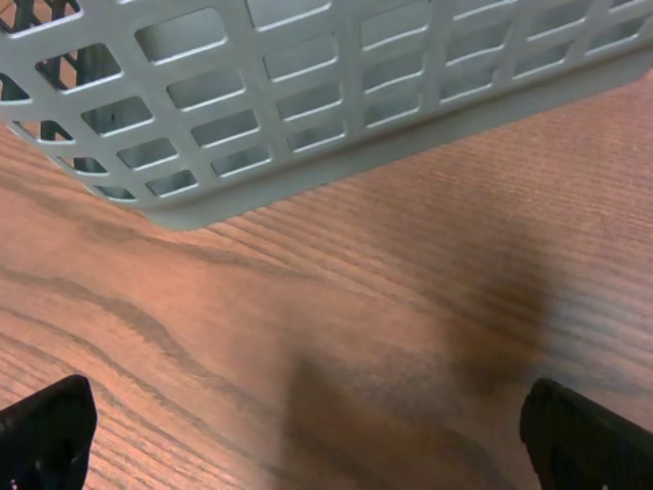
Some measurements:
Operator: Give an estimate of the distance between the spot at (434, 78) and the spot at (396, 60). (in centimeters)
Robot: 1.8
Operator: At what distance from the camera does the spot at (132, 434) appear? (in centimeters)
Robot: 19.4
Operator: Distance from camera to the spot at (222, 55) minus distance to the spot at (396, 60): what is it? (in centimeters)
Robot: -3.7
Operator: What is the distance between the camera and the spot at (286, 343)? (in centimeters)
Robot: 20.5
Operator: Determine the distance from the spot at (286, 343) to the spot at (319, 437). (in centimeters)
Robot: 4.4
